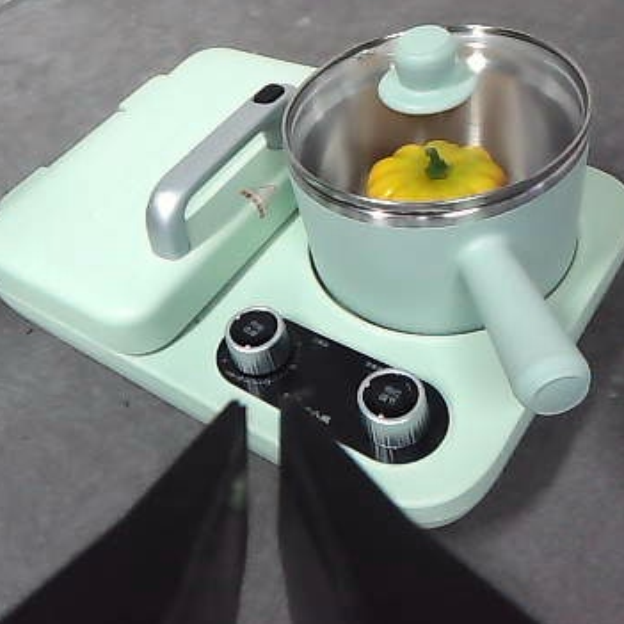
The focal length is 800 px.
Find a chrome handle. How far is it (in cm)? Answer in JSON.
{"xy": [258, 116], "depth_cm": 48.3}
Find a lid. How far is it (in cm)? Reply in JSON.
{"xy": [488, 86], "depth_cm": 43.7}
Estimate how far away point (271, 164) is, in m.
0.50
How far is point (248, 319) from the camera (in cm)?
43.3
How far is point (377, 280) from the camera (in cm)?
41.0
